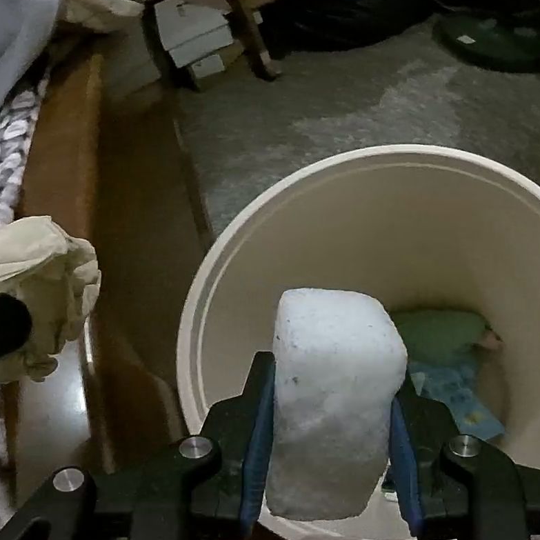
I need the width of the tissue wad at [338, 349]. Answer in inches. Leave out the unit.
1.1
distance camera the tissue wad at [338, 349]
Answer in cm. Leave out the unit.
9.8
